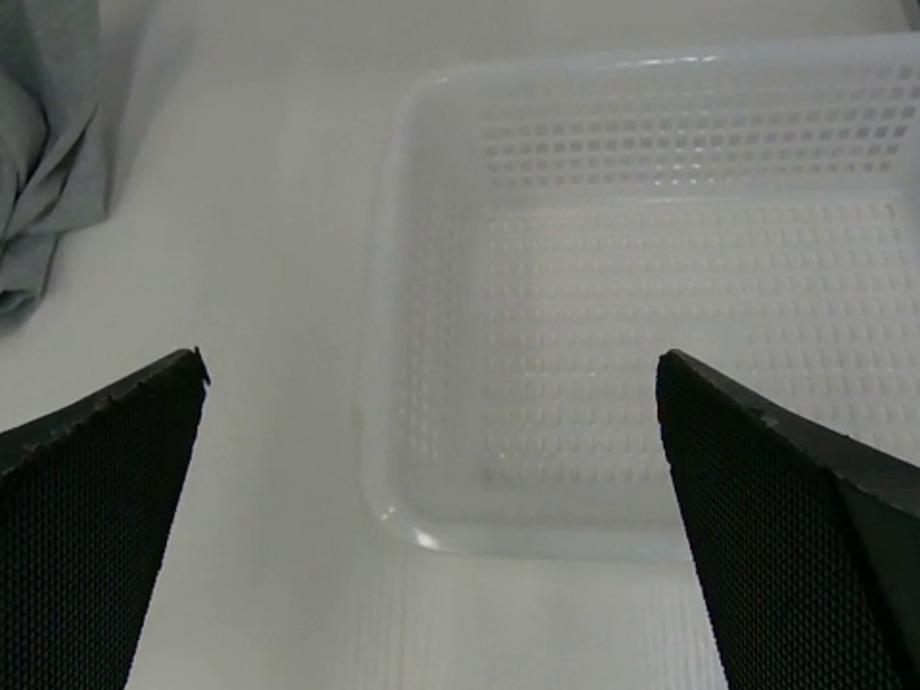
Is the white basket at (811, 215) positioned to the left or right of the gripper in this frame? Answer: Right.
Is the white basket beyond where the jaws end up after a 0.13 metres advance along their pointing direction? Answer yes or no. Answer: Yes.
